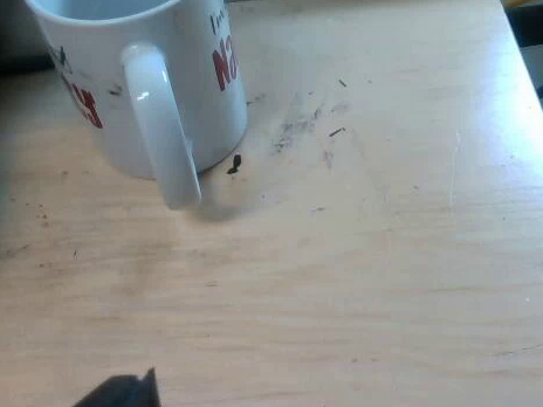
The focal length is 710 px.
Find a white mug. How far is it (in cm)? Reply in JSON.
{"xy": [136, 30], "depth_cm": 29.1}
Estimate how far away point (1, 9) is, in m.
0.38
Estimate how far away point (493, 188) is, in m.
0.35
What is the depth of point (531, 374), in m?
0.29
